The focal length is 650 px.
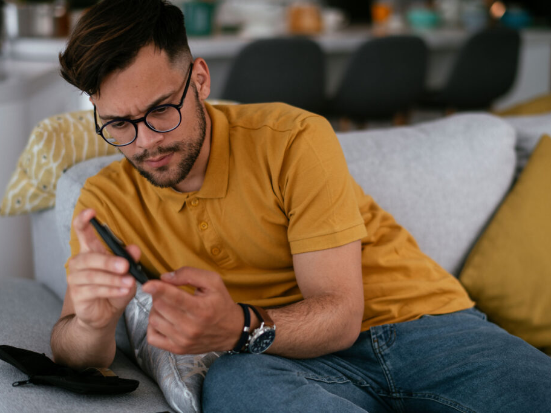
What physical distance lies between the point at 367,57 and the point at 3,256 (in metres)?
2.07

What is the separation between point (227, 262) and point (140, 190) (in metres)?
0.24

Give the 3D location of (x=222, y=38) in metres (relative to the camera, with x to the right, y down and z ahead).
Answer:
(-0.29, -0.91, 3.54)

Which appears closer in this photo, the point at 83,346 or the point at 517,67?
the point at 83,346

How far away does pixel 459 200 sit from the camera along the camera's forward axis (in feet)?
5.77

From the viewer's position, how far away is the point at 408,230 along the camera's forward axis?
1.69 metres

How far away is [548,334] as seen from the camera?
1.64 m

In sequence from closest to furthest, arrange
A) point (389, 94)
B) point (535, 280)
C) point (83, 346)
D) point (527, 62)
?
point (83, 346), point (535, 280), point (389, 94), point (527, 62)

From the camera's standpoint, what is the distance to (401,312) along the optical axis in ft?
4.56

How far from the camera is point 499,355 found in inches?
50.0

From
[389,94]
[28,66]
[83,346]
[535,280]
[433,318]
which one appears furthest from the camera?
[389,94]

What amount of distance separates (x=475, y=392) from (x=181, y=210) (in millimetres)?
664

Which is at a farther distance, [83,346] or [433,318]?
[433,318]

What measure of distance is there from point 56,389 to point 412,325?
707 millimetres

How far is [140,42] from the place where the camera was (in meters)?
1.17

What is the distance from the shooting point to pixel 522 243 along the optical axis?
5.58 ft

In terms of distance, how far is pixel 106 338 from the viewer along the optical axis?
1174 mm

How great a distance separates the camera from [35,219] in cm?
174

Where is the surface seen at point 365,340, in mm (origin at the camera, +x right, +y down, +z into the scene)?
(183, 273, 1334)

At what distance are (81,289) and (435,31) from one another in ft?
12.4

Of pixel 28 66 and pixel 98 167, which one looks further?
pixel 28 66

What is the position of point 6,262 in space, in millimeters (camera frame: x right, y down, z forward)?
(-918, 192, 2231)

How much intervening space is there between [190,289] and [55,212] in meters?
0.43
